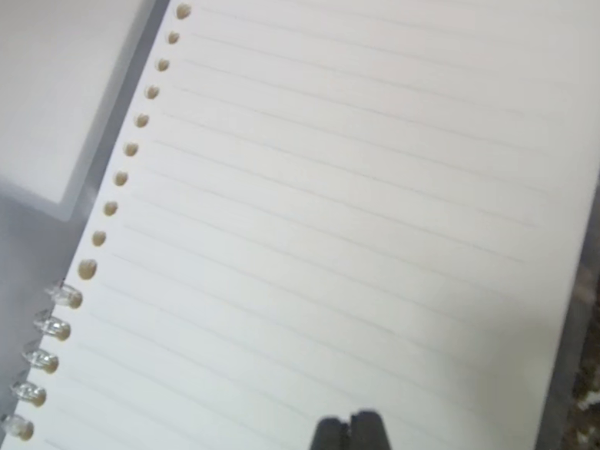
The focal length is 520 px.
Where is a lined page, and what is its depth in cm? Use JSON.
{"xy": [344, 203], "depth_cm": 15.1}
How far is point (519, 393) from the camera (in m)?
0.130
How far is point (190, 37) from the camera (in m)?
0.178
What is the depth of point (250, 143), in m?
0.164
